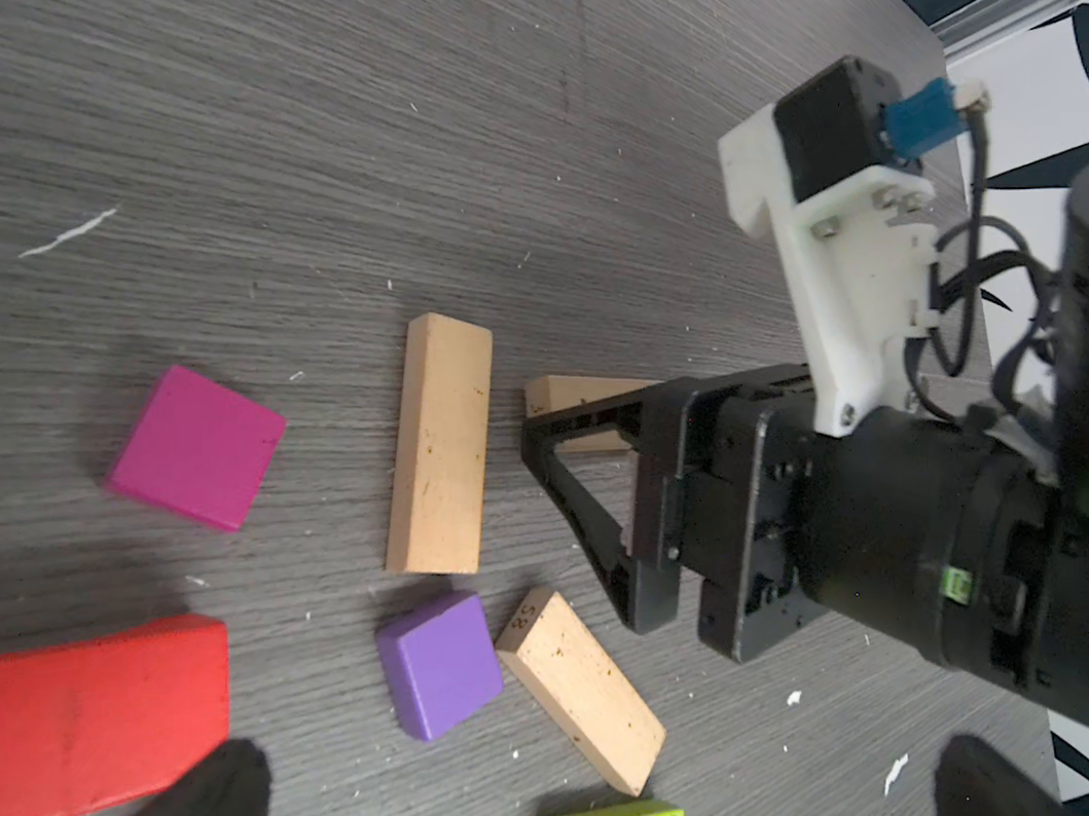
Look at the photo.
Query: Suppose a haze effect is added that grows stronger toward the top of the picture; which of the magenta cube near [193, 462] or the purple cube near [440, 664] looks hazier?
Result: The magenta cube
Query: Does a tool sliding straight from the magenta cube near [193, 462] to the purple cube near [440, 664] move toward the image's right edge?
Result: Yes
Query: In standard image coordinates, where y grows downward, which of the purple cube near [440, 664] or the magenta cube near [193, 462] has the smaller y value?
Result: The magenta cube
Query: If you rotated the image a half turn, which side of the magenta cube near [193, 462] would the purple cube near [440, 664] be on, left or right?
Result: Left
